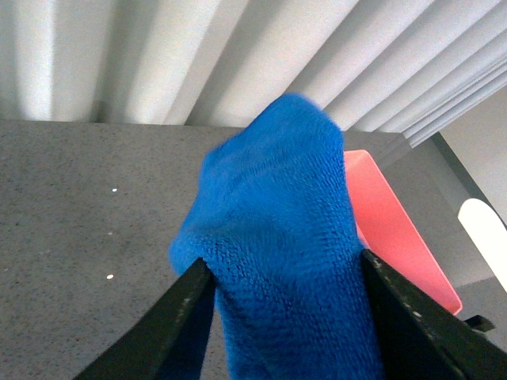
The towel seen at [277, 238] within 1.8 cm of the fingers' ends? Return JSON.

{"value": true}

